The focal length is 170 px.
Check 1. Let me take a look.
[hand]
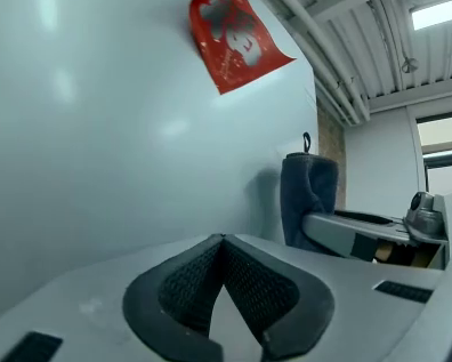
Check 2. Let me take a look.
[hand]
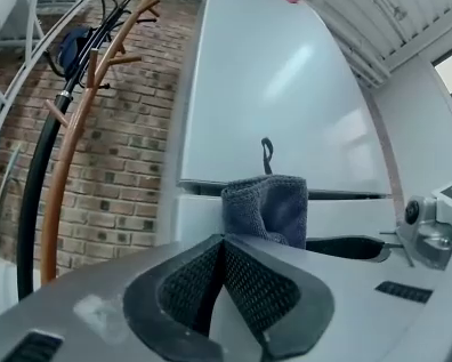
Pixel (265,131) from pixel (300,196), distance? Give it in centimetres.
About 8.9cm.
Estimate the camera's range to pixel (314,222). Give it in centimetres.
Depth: 18.9cm.
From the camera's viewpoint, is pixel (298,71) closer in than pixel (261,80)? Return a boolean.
False
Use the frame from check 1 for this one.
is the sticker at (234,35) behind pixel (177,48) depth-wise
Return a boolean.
True
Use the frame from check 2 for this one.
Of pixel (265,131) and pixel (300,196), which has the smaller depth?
It looks like pixel (300,196) is nearer.
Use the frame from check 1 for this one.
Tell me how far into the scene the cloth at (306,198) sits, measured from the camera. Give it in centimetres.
The cloth at (306,198) sits about 16.3cm away.
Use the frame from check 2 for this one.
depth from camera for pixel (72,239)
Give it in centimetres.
The camera is 53.8cm from pixel (72,239).
